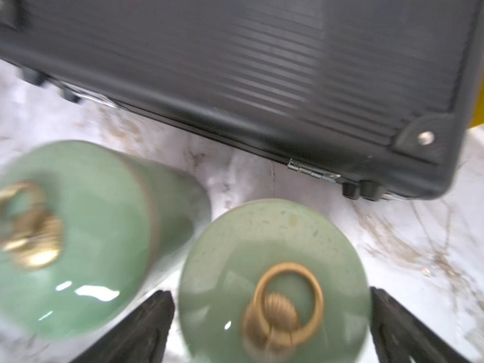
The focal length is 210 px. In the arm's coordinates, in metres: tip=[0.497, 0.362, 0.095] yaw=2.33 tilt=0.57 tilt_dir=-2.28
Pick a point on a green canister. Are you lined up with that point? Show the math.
Green canister: pixel (274, 303)
Spot straight below the gripper: (271, 300)
Gap right in the picture ~ 0.003 m
Gap up in the picture ~ 0.009 m
Picture right, in the arm's axes = (cos(yaw), sin(yaw)) = (cos(2.33), sin(2.33)) = (-0.688, 0.725)
Picture up, in the arm's axes = (-sin(yaw), cos(yaw)) = (-0.725, -0.688)
Move = gap right * picture right + gap up * picture up = 0.003 * (-0.688, 0.725) + 0.009 * (-0.725, -0.688) = (-0.009, -0.004) m
Goal = tip + move = (0.497, 0.362) + (-0.009, -0.004) = (0.488, 0.358) m
Length of the move = sqrt((-0.009)**2 + (-0.004)**2) = 0.010 m
Lined up (within 0.02 m)? 0.010 < 0.02, so yes
